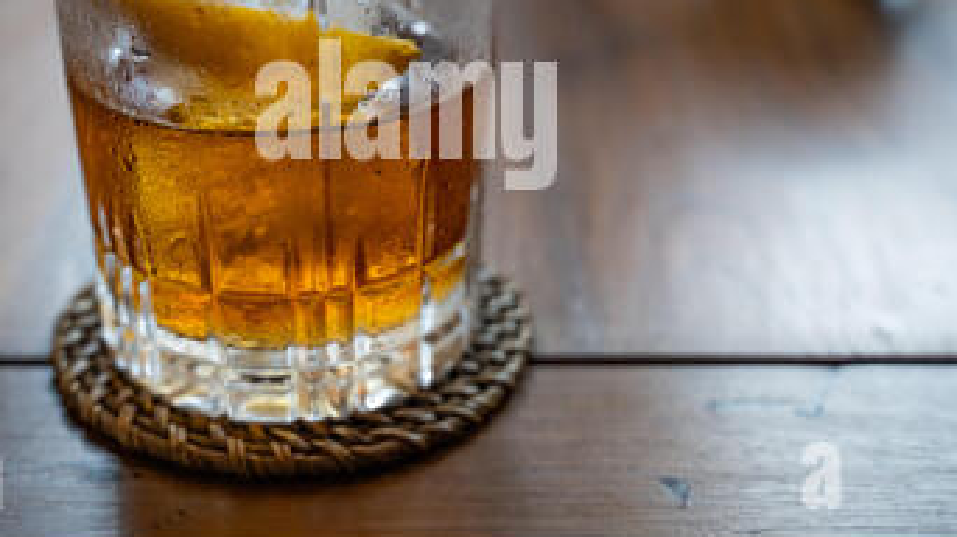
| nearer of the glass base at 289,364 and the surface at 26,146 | the glass base at 289,364 |
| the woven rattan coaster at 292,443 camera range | 39.7 cm |
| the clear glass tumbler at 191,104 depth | 39.0 cm |
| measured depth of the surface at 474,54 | 41.0 cm |
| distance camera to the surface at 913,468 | 39.6 cm |
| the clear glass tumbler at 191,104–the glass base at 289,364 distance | 5.2 cm |
